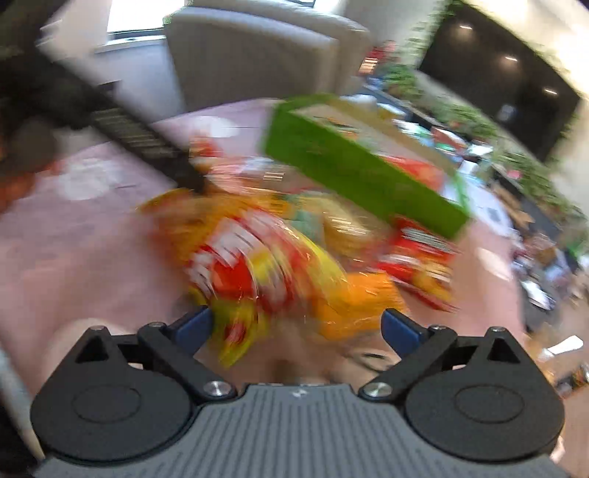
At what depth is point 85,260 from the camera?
0.515 feet

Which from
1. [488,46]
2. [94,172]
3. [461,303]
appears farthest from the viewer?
[488,46]

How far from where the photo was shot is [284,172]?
1.056ft

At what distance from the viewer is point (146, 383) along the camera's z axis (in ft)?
0.169

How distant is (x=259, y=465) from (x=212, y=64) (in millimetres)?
807

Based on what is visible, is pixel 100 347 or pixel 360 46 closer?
pixel 100 347

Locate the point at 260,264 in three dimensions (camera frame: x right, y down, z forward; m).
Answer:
(-0.018, 0.010, 0.130)

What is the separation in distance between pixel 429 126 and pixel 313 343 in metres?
2.413

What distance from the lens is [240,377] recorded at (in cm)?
14.8

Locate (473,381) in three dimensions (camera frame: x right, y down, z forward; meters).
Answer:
(0.043, 0.034, 0.051)

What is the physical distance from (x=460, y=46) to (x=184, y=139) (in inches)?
100.60

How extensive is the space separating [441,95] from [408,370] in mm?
2652

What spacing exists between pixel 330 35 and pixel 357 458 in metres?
0.716

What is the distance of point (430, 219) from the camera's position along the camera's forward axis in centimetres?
28.7

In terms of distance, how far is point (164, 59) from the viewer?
2.948ft

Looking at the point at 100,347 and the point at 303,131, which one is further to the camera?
the point at 303,131

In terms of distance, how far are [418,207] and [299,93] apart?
0.447m

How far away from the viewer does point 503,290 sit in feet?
1.027

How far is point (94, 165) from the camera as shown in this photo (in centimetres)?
22.4

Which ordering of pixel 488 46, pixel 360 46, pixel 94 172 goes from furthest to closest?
pixel 488 46
pixel 360 46
pixel 94 172

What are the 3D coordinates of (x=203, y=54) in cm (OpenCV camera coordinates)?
(-25.7, -51.3, 58.0)

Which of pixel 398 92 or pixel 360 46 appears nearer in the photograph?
pixel 360 46

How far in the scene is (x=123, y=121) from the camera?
0.102 meters
